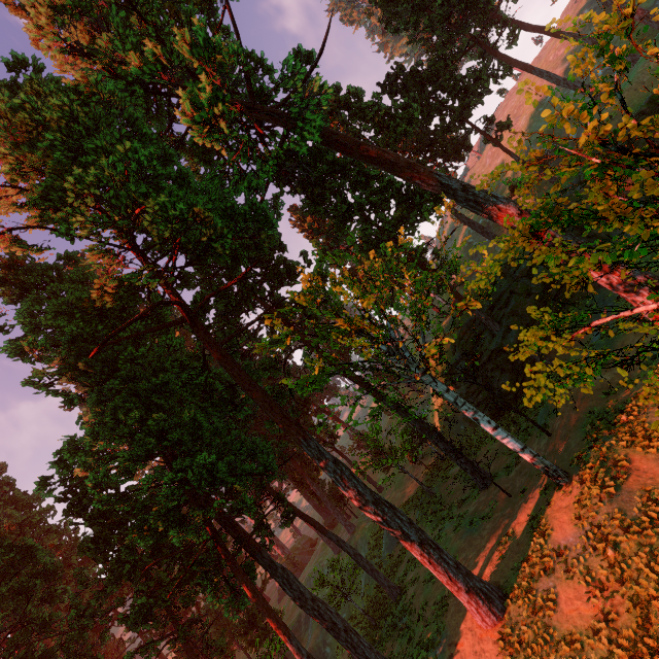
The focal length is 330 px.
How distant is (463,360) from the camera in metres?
29.9

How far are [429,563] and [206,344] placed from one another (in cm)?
1512

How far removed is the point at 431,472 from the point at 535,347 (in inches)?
1174

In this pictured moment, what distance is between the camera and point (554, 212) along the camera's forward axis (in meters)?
5.42

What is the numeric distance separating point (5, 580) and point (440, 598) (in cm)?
2929

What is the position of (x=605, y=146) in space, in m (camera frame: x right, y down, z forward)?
(4.45, -2.94, 5.30)

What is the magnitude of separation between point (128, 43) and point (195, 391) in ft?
63.2

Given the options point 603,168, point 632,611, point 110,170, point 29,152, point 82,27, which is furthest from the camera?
point 82,27

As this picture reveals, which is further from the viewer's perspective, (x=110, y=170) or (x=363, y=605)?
(x=363, y=605)

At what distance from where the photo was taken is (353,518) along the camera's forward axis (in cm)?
4412

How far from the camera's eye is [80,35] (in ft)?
83.8

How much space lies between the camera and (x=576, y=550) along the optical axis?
491 inches

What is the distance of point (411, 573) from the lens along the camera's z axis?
859 inches

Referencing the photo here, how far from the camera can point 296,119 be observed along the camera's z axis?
1639cm

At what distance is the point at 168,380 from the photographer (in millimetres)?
17453

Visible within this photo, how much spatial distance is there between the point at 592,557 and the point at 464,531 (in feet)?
29.7

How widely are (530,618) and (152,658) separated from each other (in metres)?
102

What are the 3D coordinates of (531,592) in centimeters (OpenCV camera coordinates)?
(792, 1030, 1290)

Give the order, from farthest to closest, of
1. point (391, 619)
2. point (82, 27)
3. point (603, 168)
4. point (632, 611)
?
point (82, 27) → point (391, 619) → point (632, 611) → point (603, 168)

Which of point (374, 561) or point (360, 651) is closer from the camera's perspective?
point (360, 651)

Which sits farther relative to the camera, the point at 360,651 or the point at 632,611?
the point at 360,651

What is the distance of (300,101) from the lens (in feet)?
52.1

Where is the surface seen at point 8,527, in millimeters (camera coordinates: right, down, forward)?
(-32823, 20284, 33719)
